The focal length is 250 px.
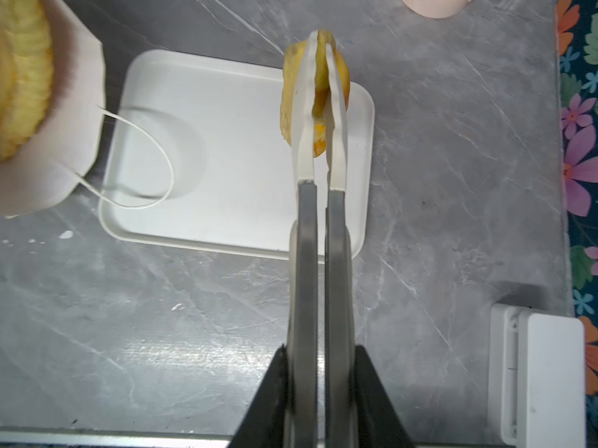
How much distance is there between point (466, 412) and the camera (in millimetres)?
295

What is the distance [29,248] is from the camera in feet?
1.020

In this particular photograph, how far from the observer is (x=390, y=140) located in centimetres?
32.5

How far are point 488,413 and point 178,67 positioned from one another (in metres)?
0.559

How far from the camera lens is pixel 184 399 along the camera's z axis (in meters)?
0.297

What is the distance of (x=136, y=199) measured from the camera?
1.031ft

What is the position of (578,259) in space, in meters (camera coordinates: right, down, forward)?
(0.426, 0.051, 0.351)

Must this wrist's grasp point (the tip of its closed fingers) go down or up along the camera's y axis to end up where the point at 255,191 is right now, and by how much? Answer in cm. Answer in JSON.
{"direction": "up", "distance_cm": 8.6}

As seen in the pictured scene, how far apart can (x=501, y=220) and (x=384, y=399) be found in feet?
1.184

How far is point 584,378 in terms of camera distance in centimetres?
24.8

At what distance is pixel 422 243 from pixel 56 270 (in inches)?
17.02

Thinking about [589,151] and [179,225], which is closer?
[179,225]

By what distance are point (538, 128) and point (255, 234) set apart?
417mm

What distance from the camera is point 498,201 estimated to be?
320 millimetres

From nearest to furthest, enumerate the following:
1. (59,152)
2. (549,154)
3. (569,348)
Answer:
(569,348) < (59,152) < (549,154)

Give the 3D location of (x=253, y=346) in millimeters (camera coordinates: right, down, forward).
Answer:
(-50, 133, 302)

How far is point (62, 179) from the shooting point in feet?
1.016

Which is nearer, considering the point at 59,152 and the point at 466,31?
the point at 59,152

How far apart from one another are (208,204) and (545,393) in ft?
1.363

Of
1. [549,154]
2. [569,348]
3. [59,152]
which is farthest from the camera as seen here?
[549,154]

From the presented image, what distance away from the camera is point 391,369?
0.300 m

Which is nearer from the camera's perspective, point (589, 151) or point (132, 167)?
point (132, 167)

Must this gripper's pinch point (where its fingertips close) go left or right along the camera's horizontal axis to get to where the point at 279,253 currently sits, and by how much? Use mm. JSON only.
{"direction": "left", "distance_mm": 29}

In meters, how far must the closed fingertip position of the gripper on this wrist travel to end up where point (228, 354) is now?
0.242

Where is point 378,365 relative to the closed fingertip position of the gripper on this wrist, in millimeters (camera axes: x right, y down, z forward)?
(90, 111, 204)

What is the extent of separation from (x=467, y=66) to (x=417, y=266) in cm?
27.9

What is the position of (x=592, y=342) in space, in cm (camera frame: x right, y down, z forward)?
(41.7, 15.9, 32.7)
